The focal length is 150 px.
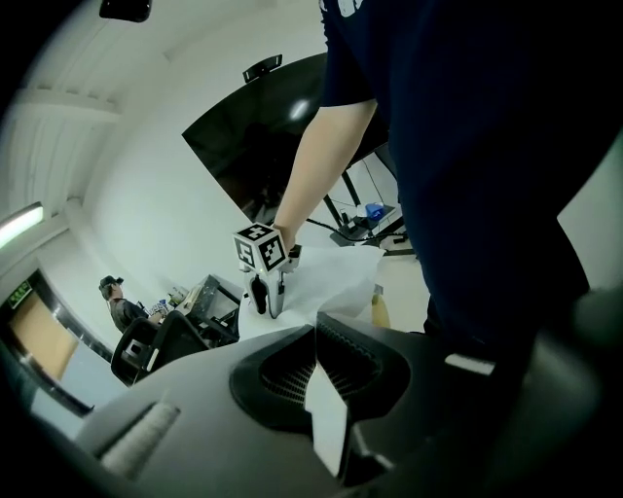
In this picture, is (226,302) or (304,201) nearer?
(304,201)

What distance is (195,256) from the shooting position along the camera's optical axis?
1263mm

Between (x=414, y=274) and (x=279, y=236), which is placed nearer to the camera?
(x=279, y=236)

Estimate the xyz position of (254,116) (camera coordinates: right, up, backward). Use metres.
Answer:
(-0.303, 0.664, -0.584)

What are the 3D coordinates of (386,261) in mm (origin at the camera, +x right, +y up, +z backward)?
(739, -166, -1383)

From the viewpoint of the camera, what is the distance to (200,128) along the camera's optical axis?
53.1 cm

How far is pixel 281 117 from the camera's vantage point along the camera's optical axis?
0.620 metres

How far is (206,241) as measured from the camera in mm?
1234

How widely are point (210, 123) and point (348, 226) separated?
103.0 cm

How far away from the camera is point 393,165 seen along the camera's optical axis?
3.561 feet

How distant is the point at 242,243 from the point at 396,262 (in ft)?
4.681

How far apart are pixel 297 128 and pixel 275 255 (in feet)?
2.472

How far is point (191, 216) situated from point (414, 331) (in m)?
2.027

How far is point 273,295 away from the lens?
30.1 centimetres

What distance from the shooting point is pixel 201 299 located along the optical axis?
3.634 ft

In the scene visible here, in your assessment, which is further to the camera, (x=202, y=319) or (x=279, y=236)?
(x=202, y=319)

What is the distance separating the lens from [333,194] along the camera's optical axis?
122.0 cm

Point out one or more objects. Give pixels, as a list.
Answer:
- cloth [329, 418]
